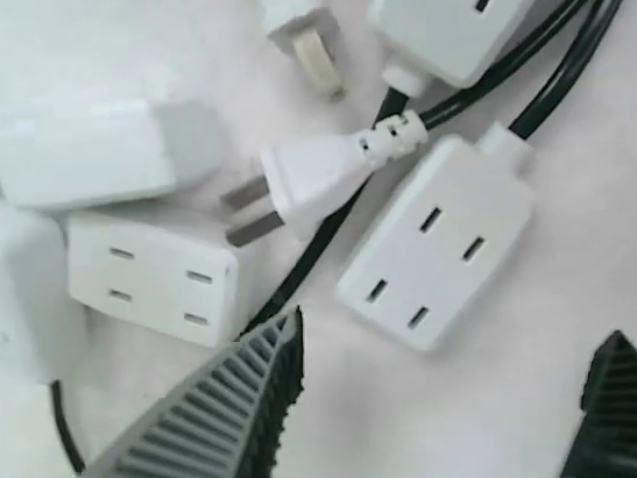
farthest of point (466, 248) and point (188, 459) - Point (466, 248).
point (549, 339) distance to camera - 14.4 centimeters.
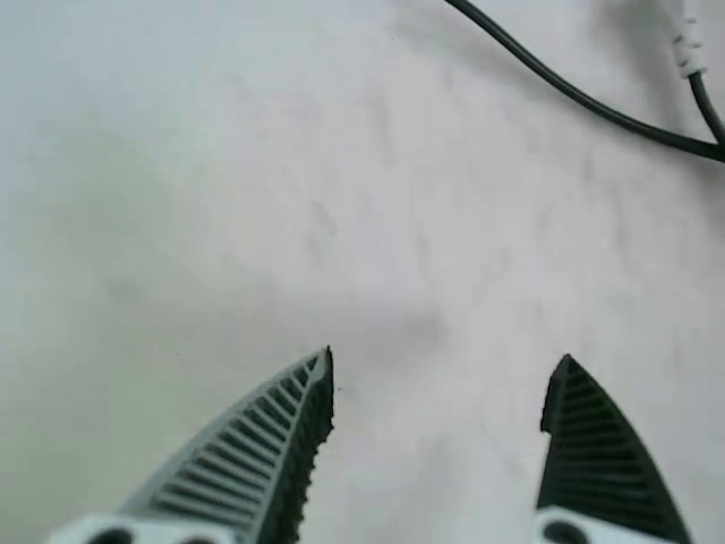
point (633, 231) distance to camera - 15.9 centimeters.
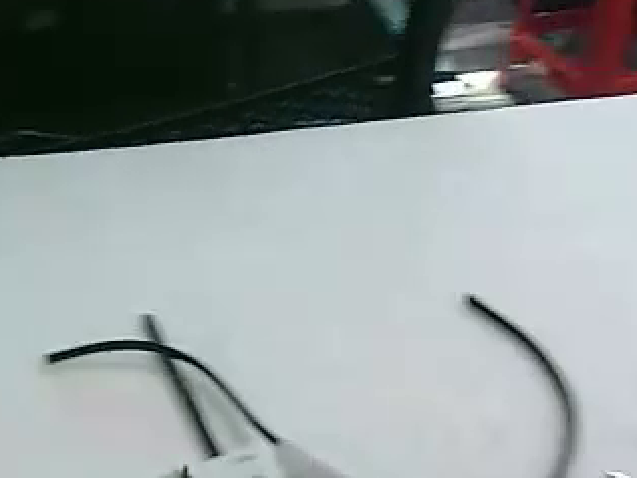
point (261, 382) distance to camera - 38.5 centimeters.
